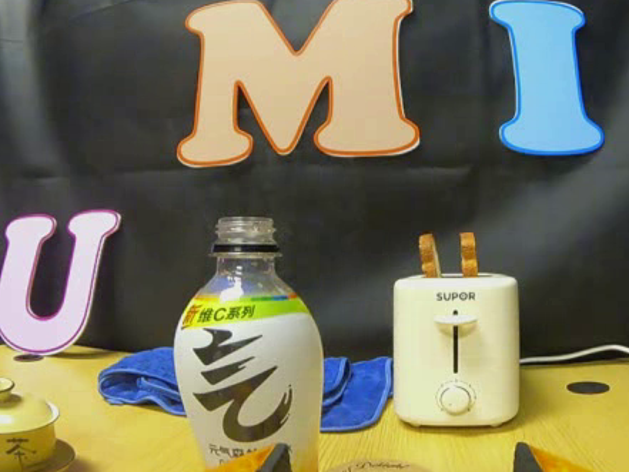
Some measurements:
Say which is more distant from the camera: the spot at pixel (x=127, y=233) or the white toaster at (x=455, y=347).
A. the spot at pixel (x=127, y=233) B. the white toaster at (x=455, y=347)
A.
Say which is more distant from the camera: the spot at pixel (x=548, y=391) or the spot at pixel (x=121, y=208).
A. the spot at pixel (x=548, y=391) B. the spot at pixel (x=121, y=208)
B.
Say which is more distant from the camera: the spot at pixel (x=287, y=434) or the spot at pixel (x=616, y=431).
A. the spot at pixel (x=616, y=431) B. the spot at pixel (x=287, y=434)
A.
